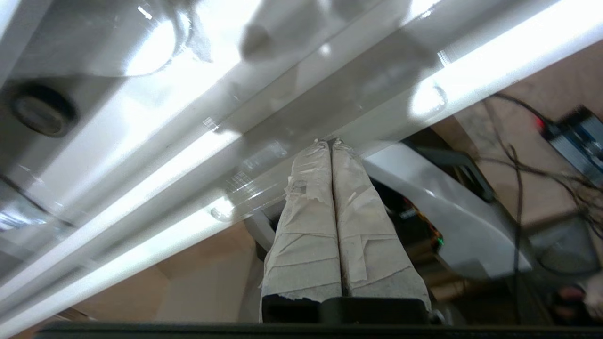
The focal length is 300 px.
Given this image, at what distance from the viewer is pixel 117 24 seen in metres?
0.265

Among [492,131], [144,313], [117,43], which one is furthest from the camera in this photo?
[144,313]

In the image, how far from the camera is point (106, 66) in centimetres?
29.2

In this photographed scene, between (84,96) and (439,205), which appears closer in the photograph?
(84,96)

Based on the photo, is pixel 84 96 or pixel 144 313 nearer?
pixel 84 96

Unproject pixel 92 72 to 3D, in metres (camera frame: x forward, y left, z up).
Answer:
(0.298, 0.210, 0.098)

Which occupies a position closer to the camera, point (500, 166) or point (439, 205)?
point (439, 205)

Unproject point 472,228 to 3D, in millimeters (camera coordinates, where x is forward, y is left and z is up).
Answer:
(626, -354, -122)

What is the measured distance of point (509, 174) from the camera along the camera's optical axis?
0.833 m

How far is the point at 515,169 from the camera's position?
2.694ft

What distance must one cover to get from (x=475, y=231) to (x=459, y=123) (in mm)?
274

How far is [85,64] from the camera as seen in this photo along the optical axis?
290 mm

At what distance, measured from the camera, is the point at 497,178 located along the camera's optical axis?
0.847m

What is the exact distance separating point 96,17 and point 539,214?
1143 millimetres

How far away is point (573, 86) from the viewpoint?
656 mm

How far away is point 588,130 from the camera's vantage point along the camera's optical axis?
0.679m

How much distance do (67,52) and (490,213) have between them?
2.370 ft

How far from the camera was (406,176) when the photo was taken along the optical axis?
559 millimetres

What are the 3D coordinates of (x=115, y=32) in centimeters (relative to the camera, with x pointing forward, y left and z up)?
(27.1, 16.9, 12.5)

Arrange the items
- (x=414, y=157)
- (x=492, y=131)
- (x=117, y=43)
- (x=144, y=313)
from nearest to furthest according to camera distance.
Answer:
(x=117, y=43)
(x=414, y=157)
(x=492, y=131)
(x=144, y=313)

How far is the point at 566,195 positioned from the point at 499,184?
18.7 cm

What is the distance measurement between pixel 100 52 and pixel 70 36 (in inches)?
0.95

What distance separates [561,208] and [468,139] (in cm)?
39.7
